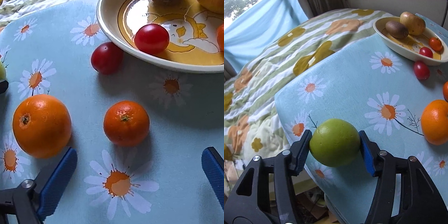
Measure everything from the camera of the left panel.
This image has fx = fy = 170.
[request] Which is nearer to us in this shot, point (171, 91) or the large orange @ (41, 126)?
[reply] large orange @ (41, 126)
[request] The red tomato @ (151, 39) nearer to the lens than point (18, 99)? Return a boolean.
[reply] True
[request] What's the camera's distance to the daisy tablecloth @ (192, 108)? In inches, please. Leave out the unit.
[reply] 5.5
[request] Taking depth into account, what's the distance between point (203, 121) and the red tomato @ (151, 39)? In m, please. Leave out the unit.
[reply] 0.088
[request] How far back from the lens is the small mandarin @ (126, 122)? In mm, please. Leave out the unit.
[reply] 120
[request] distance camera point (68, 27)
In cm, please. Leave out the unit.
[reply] 21.3
